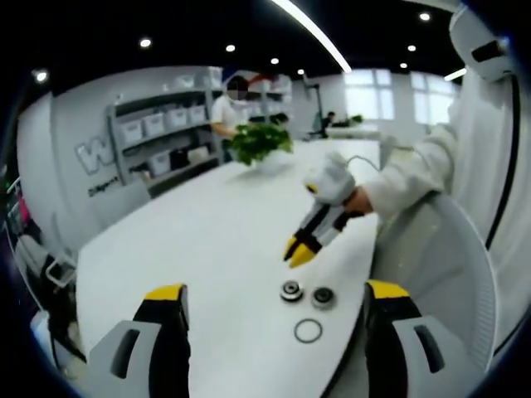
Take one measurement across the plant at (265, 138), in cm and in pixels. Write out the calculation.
Actual span ~ 30.9 cm
Edge pixels: (233, 149), (287, 132)
Apparent span = sqrt((287 - 233)**2 + (149 - 132)**2) = 57 px
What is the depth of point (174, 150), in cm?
212.5
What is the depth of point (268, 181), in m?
0.880
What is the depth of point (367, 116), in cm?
391.8
